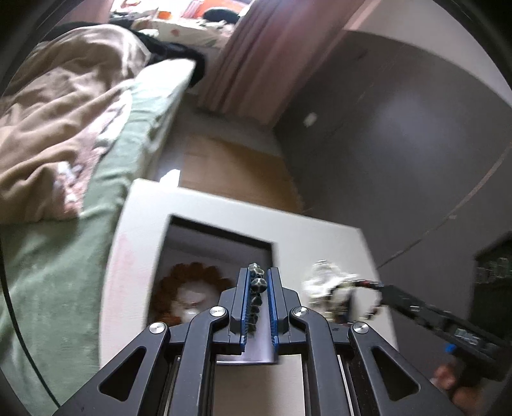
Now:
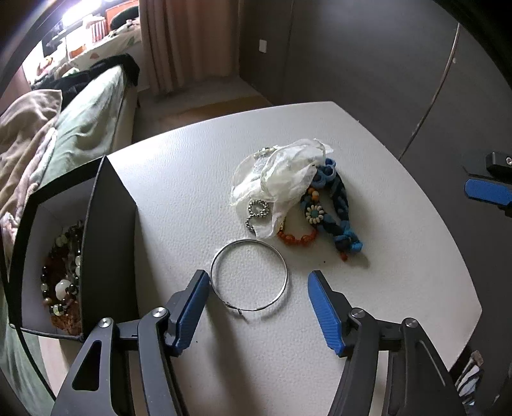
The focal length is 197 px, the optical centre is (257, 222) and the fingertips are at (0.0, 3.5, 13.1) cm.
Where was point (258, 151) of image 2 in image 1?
[319, 265]
